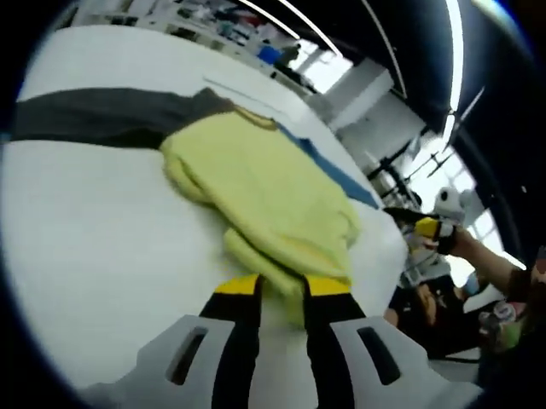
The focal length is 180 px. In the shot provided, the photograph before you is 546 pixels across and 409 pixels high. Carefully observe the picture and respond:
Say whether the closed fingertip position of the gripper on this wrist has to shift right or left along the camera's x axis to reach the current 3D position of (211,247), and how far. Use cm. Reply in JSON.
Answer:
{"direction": "left", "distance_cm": 5.0}

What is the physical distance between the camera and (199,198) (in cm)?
14.4

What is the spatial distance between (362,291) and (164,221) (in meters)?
0.26

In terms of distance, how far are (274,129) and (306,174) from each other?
0.12 m

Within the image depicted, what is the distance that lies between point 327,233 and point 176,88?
322mm

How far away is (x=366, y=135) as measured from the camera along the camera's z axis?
425.0 cm

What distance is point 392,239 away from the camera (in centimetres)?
50.3

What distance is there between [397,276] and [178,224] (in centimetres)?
45.9

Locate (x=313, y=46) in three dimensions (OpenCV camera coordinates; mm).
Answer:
(1121, -5202, 4395)

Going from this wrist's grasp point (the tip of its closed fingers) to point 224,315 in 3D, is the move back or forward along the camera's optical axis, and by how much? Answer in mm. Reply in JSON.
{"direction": "back", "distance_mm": 60}

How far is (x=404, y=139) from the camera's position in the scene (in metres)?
3.66

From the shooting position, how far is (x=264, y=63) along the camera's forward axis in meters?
1.85

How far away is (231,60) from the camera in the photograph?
2.163ft

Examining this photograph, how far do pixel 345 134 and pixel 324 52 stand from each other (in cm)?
302.1

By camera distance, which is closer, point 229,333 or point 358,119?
point 229,333

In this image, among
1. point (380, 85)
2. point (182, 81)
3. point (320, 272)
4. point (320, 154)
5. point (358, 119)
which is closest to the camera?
point (320, 272)

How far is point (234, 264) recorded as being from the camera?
0.434 feet

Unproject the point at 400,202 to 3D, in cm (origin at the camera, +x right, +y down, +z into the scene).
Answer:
(138.8, 2.1, 176.6)

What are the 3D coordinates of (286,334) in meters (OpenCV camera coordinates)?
(0.005, 0.108, 0.117)

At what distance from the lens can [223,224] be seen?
148 mm

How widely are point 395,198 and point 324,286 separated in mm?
2178

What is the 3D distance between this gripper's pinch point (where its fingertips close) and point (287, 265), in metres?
0.01

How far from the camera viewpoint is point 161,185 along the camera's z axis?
12.8 centimetres

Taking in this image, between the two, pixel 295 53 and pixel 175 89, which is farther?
pixel 295 53

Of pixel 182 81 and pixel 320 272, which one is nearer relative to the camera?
pixel 320 272

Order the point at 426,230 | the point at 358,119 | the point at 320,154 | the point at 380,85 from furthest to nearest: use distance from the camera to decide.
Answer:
the point at 358,119, the point at 380,85, the point at 320,154, the point at 426,230

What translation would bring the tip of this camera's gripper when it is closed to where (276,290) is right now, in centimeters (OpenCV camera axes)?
(0.0, 2.7, 1.7)
